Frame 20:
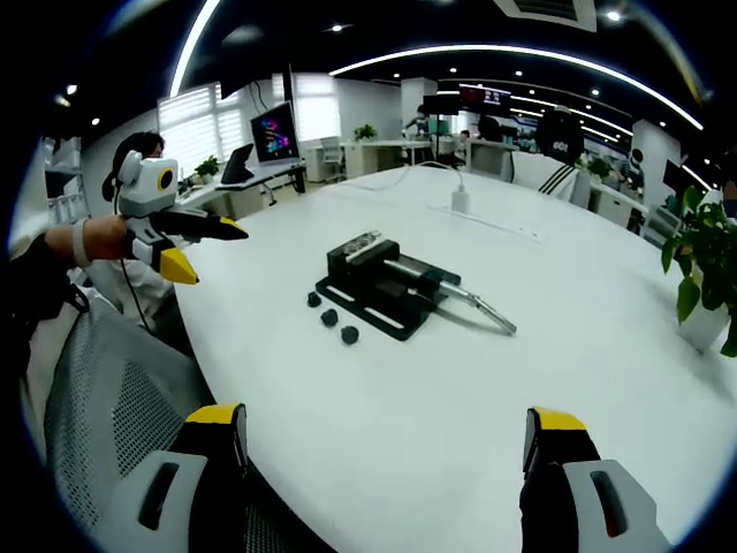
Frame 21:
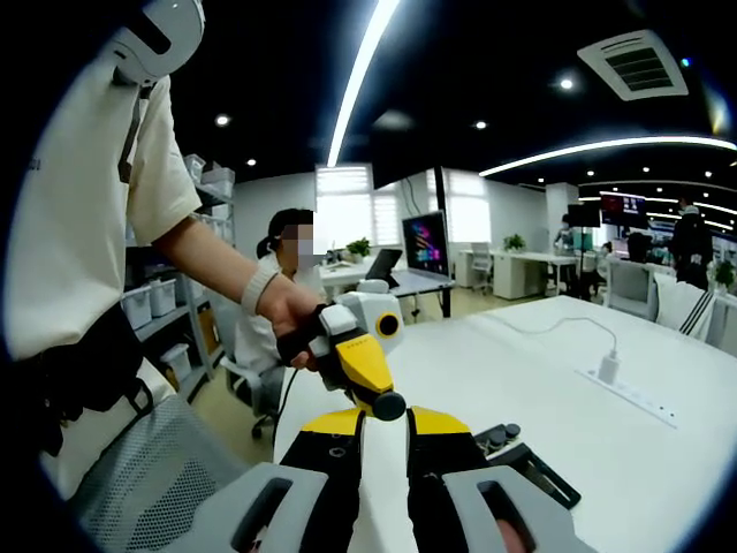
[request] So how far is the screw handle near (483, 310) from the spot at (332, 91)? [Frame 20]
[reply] 5.60 m
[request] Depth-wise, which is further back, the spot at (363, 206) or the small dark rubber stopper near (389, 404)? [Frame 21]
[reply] the spot at (363, 206)
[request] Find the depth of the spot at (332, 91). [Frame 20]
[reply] 3.73 m
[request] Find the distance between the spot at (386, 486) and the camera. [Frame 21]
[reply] 0.22 m
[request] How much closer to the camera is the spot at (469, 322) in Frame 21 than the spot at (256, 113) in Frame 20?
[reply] 2.41 m
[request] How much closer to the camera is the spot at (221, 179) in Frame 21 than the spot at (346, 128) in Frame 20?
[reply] 2.09 m
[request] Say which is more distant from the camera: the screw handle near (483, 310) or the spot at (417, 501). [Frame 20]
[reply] the screw handle near (483, 310)
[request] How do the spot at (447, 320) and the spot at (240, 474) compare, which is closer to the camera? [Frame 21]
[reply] the spot at (240, 474)
